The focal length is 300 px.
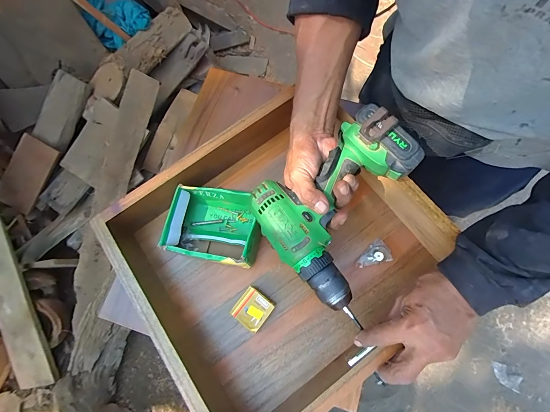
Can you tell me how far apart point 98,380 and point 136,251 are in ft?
3.044

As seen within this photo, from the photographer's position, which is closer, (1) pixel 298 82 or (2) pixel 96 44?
(1) pixel 298 82

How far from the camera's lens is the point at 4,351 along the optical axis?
119.4 centimetres

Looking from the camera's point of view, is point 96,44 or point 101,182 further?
point 96,44

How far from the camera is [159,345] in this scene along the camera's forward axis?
36.6cm

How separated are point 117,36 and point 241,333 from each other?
1.256 metres

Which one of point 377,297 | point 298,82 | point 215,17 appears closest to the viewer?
point 298,82

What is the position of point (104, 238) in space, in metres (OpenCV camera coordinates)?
(-0.234, 0.045, 0.413)

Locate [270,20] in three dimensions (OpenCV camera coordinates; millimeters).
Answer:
(-25, -965, 1546)

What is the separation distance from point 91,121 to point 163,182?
0.906 m

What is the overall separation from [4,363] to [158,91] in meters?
1.252

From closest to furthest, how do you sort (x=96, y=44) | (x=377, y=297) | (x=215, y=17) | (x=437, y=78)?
(x=437, y=78), (x=377, y=297), (x=96, y=44), (x=215, y=17)

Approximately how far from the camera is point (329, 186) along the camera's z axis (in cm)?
36.9

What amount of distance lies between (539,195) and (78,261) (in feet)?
4.209

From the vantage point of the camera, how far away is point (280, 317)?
0.437 metres

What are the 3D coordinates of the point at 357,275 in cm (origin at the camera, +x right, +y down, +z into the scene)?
(12.3, 10.3, 44.4)

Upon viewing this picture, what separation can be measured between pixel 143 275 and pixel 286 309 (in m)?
0.227

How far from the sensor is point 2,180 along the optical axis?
1206mm

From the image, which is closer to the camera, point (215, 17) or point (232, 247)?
point (232, 247)

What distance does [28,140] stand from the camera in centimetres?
113.3

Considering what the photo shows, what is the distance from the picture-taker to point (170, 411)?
109.4 cm

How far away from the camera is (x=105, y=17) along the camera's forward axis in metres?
1.120

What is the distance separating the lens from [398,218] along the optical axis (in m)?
0.471
